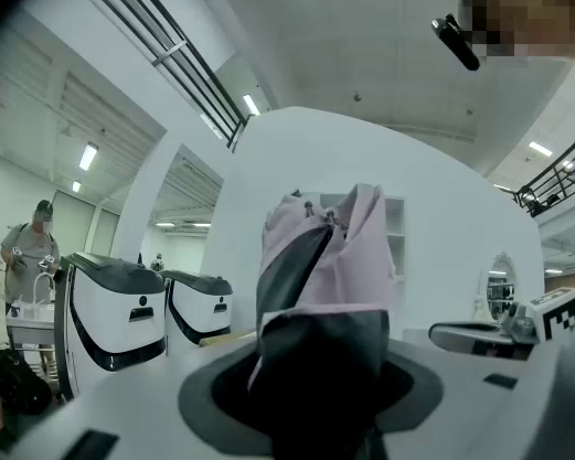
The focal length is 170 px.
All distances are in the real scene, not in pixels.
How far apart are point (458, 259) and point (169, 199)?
16.351ft

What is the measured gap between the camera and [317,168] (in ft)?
5.62

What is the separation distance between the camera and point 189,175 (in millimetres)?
2556

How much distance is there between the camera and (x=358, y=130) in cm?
171.6

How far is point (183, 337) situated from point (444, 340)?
140.9cm

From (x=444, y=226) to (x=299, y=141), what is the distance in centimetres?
180.9

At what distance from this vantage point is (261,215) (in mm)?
1797

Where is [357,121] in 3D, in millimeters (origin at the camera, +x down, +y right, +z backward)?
(-1356, 811, -1783)

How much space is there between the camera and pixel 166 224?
4.86 m

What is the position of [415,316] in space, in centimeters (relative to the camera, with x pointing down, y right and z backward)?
(62.8, 94.5, -92.0)

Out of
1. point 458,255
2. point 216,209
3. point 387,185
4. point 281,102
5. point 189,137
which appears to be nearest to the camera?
point 458,255

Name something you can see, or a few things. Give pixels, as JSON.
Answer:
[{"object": "umbrella", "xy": [325, 298]}]

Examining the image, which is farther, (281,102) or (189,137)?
(281,102)

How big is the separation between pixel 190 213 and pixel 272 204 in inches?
131.23

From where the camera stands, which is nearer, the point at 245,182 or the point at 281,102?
the point at 245,182

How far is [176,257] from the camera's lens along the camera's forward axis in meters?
4.84

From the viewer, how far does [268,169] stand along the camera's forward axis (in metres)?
1.99

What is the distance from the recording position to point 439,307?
869 mm
